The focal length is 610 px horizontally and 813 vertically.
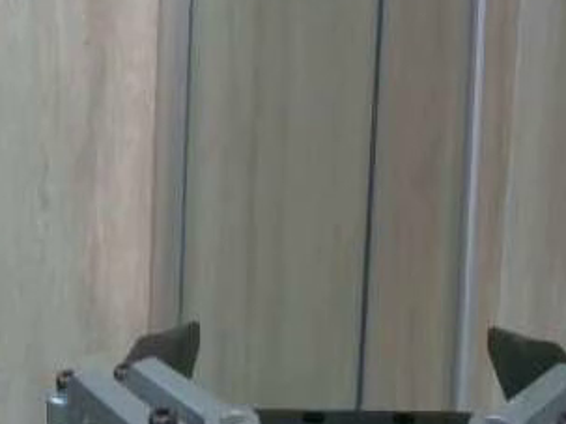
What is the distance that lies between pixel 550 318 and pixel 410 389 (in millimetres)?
798

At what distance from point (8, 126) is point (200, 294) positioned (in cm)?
28.6

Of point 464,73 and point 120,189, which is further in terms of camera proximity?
point 120,189

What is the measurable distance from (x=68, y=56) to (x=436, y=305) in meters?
0.50

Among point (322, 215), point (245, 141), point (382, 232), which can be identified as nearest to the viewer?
point (382, 232)

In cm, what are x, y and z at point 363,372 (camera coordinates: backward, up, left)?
(-60.0, -11.6, -7.8)

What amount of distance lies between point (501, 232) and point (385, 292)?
32.52 inches

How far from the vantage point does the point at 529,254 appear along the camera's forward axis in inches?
50.25

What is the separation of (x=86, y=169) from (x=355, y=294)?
393 mm

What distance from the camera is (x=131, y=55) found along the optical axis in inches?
31.94

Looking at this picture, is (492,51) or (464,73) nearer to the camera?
(464,73)

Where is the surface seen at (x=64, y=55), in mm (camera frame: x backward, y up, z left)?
(-762, 148, 272)

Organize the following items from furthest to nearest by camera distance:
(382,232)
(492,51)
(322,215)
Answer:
(492,51)
(322,215)
(382,232)

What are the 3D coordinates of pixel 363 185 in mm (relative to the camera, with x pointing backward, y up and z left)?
(-589, 20, -78)

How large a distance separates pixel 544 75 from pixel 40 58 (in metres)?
0.99

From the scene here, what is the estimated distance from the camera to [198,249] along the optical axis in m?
0.84

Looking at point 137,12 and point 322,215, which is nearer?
point 322,215

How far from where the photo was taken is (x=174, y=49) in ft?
2.67

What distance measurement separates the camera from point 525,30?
128.1 cm

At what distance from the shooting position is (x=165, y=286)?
84.7 centimetres

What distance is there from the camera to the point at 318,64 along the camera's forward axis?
25.14 inches

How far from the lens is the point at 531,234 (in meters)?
1.27

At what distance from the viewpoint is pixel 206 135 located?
81.2 cm
